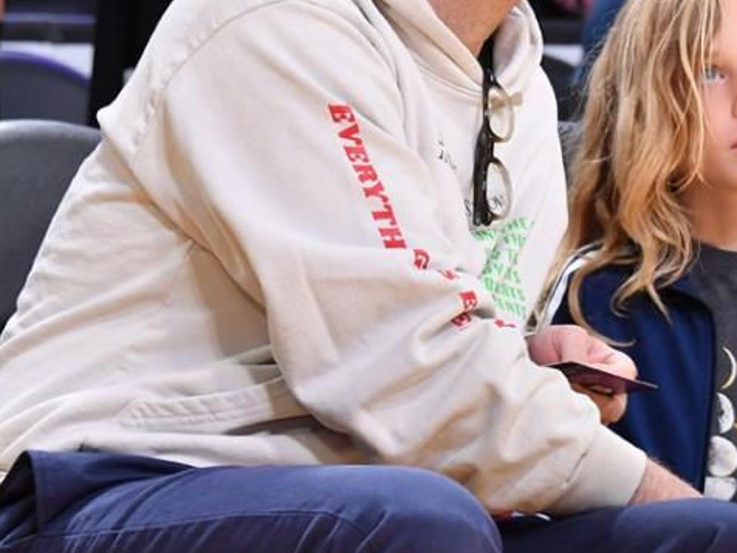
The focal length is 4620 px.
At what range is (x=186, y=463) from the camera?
4362mm

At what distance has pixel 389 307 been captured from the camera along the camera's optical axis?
4274mm

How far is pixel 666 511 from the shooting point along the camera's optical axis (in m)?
4.25

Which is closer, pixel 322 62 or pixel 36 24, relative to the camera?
pixel 322 62

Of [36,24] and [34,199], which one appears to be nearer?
[34,199]

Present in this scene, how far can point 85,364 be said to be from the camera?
14.7ft

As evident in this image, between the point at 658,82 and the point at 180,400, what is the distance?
132cm

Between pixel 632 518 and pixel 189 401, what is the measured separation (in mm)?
446

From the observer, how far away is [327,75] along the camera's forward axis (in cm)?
443

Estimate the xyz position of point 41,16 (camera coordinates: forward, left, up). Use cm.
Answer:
(976, 69, 55)

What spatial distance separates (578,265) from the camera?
545cm

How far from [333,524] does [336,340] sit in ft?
1.45

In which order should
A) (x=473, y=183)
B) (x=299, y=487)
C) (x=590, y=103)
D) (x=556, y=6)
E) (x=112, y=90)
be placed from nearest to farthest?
(x=299, y=487) → (x=473, y=183) → (x=590, y=103) → (x=112, y=90) → (x=556, y=6)

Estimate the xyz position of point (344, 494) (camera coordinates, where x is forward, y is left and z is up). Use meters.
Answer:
(3.92, 0.02, -0.19)

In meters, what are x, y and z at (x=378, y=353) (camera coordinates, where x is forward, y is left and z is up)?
(4.26, -0.01, -0.07)

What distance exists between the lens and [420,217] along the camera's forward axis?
4402mm

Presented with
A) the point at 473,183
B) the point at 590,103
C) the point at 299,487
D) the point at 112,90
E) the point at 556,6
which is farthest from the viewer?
the point at 556,6

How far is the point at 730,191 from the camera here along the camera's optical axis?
5530 mm

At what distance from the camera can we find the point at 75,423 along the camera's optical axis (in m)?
4.39

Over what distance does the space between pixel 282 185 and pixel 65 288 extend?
37 centimetres

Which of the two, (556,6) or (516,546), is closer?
(516,546)

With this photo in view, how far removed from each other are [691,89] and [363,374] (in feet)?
4.40

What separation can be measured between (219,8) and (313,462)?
45 cm
